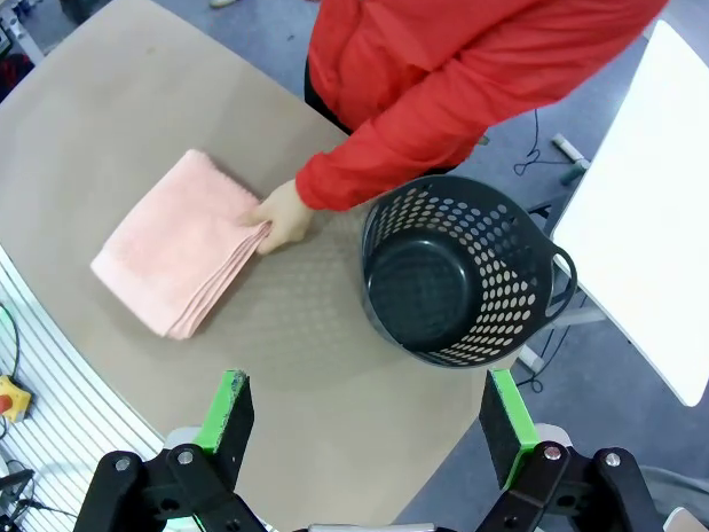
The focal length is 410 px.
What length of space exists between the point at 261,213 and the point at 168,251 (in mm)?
156

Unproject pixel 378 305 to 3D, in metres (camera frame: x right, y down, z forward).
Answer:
(0.038, 0.063, 0.656)

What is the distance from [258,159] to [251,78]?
7.26 inches

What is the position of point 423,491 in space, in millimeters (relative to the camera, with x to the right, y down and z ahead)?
(276, 897, 1476)

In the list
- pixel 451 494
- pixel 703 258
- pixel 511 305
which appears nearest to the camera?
pixel 511 305

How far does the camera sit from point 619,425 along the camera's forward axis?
1597 millimetres

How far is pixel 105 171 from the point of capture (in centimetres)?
66.1

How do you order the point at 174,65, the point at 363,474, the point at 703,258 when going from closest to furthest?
the point at 363,474
the point at 174,65
the point at 703,258

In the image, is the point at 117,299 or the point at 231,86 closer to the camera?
the point at 117,299

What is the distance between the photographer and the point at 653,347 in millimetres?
724

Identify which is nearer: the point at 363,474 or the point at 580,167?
the point at 363,474

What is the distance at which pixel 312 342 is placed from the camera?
2.121ft

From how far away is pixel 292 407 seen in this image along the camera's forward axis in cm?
62.1

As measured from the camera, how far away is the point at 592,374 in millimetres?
1635

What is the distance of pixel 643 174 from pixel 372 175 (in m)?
0.73

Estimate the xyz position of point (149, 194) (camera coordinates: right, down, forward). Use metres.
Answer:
(-0.329, -0.116, 0.606)

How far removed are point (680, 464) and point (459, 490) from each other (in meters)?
1.41

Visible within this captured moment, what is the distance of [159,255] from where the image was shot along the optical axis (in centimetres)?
58.8

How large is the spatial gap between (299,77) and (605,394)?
6.667ft

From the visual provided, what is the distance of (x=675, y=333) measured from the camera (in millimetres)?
740

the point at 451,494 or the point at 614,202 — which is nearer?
the point at 614,202

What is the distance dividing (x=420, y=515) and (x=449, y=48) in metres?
1.62

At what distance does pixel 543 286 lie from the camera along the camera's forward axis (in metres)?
0.51
